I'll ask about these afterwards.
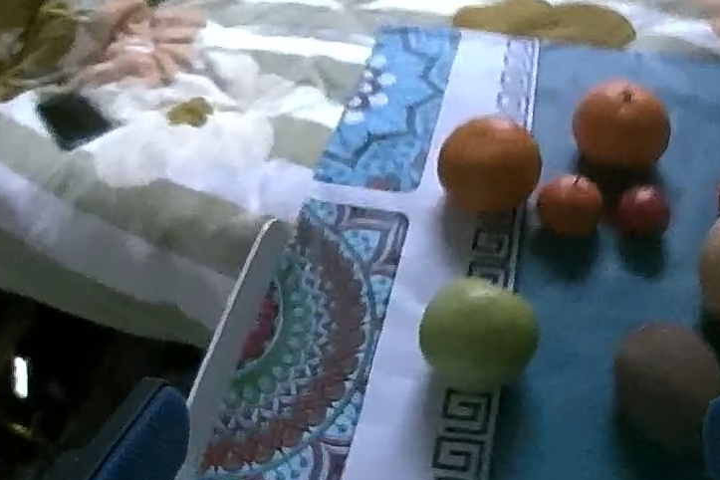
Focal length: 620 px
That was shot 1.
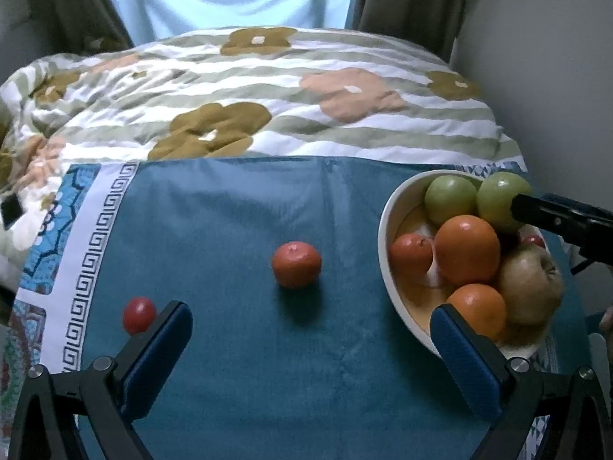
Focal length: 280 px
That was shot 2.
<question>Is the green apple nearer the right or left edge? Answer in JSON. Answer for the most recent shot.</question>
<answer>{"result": "right"}</answer>
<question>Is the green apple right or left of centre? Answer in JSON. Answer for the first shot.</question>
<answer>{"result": "right"}</answer>
